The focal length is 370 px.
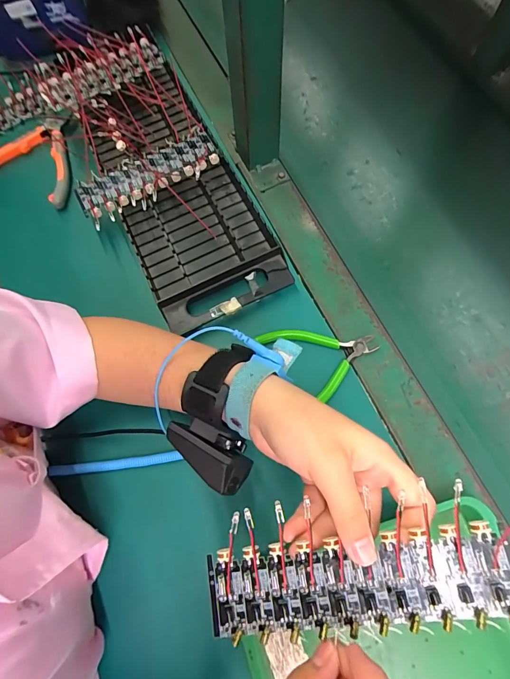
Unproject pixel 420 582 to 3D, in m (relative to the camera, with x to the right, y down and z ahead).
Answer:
(0.088, 0.129, 0.197)

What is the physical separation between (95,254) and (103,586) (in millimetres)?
354

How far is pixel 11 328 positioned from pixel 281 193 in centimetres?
31.8

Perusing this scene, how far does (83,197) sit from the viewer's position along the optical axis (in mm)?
414

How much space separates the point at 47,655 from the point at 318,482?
18.7cm

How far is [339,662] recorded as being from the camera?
7.47 inches

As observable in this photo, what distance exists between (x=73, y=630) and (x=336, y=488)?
0.694 feet

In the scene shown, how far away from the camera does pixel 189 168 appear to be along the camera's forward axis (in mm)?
412

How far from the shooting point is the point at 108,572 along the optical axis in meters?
0.315

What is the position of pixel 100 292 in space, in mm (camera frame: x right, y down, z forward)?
(-200, -61, 482)

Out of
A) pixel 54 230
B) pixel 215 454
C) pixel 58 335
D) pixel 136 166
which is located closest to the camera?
pixel 215 454

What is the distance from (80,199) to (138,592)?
1.302 feet

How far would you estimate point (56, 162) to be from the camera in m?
0.473

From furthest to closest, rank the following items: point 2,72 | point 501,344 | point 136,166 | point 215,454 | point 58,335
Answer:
point 2,72, point 136,166, point 501,344, point 58,335, point 215,454

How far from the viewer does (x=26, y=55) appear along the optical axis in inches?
20.80

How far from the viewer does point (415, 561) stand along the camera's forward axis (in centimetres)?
20.0

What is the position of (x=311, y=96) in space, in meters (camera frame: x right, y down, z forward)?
(0.079, -0.341, 0.520)

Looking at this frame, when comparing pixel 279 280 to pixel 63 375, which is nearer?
pixel 63 375

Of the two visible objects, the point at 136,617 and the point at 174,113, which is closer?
the point at 136,617

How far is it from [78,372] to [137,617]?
207mm

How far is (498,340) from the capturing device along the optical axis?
38.2 centimetres

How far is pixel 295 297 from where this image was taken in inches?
15.67

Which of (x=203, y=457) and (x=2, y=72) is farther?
(x=2, y=72)
